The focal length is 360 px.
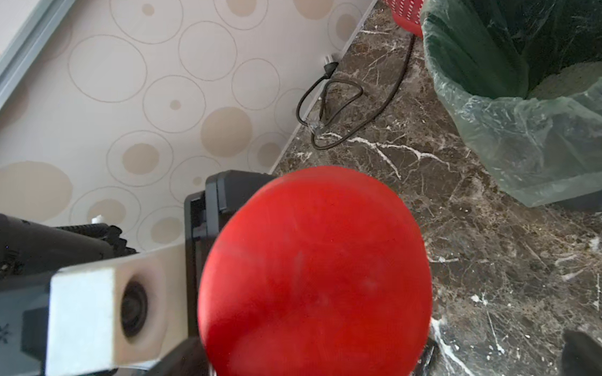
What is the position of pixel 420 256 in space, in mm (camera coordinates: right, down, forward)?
(35, 19, 102)

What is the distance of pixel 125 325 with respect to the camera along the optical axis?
5.55 inches

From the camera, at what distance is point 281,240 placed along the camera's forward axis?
0.102 metres

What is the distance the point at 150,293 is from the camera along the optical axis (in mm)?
154

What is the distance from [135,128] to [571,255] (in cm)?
71.4

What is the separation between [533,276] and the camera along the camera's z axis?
377 millimetres

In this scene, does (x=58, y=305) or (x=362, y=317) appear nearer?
(x=362, y=317)

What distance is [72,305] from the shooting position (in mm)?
137

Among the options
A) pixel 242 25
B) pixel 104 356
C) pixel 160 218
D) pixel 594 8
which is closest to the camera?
pixel 104 356

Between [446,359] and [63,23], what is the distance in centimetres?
70.0

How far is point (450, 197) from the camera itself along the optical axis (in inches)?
19.00

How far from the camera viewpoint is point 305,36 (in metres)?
0.788

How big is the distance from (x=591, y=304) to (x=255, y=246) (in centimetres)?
39.8

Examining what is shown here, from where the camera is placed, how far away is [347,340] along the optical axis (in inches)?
3.83

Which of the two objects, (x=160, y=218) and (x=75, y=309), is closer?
(x=75, y=309)

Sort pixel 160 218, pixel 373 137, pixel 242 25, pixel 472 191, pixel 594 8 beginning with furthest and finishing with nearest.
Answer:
pixel 160 218, pixel 242 25, pixel 373 137, pixel 472 191, pixel 594 8

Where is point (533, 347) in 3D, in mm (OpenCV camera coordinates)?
(252, 162, 359)

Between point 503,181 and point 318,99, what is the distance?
22.84 inches

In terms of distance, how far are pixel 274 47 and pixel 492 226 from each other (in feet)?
1.832

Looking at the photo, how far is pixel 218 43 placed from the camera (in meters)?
0.719

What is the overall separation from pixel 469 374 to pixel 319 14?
694 mm

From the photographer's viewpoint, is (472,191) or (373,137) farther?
(373,137)

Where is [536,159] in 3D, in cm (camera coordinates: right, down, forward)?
(14.4, -1.5, 19.4)
